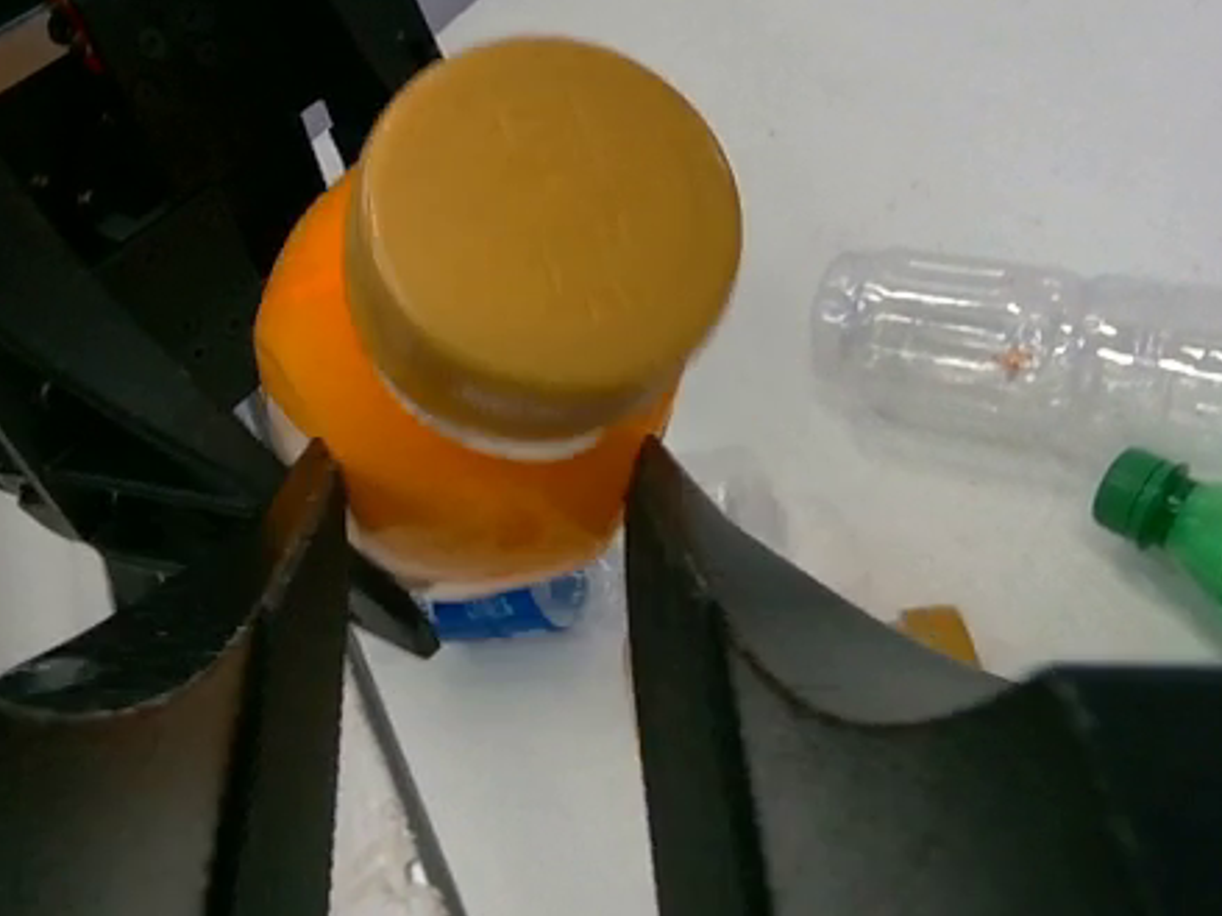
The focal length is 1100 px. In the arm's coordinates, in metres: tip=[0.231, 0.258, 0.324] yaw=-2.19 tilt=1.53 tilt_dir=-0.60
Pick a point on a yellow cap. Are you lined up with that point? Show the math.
Yellow cap: pixel (541, 240)
Spot straight below the gripper: (496, 430)
Gap right in the image ≈ 0.023 m
Gap up in the image ≈ 0.002 m
Image right, in the arm's axes = (cos(yaw), sin(yaw)) = (cos(-2.19), sin(-2.19)) = (-0.580, -0.814)
Image up, in the arm's axes = (-sin(yaw), cos(yaw)) = (0.814, -0.580)
Move = gap right × image right + gap up × image up = 0.023 × (-0.580, -0.814) + 0.002 × (0.814, -0.580) = (-0.012, -0.020) m
New position = tip + move = (0.231, 0.258) + (-0.012, -0.020) = (0.219, 0.238) m
Length of the move = √((-0.012)² + (-0.020)²) = 0.023 m
Lined up (within 0.02 m)? 0.023 ≥ 0.02, so no
